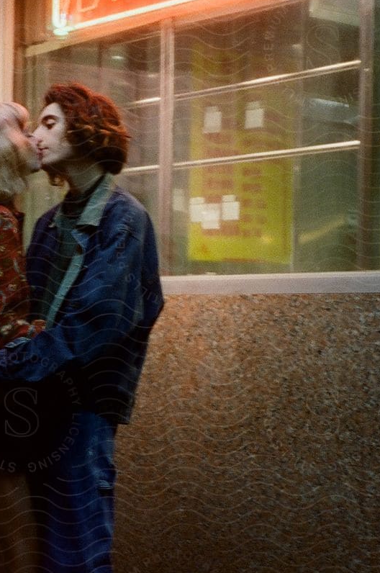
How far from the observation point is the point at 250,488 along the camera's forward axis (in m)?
4.07

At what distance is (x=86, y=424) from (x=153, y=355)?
36.9 inches

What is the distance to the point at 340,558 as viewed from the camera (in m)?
3.77

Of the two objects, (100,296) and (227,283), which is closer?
(100,296)

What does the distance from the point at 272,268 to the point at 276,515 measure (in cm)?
85

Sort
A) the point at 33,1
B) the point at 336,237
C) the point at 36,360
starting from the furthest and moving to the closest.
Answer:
the point at 33,1 > the point at 336,237 > the point at 36,360

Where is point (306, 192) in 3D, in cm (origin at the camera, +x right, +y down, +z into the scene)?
(39, -32, 408)

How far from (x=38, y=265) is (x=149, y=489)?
3.68 ft

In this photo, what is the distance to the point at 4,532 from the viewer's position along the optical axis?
3607mm

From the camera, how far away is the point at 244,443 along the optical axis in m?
4.10

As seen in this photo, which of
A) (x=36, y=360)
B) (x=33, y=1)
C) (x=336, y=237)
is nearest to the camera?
(x=36, y=360)

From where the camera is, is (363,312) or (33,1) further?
(33,1)

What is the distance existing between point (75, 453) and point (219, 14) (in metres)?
1.80

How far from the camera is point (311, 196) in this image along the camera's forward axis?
4.06 m

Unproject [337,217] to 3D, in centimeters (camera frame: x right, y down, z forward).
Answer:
(49, -23, 397)

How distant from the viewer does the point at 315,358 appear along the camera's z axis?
12.8 ft

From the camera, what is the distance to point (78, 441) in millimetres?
3519

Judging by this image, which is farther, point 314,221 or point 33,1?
point 33,1

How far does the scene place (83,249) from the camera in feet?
11.6

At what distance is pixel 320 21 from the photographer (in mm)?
4067

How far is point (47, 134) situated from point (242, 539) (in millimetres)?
1548

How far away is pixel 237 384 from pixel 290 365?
0.25 m

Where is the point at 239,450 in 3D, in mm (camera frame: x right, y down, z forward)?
(171, 574, 4114)
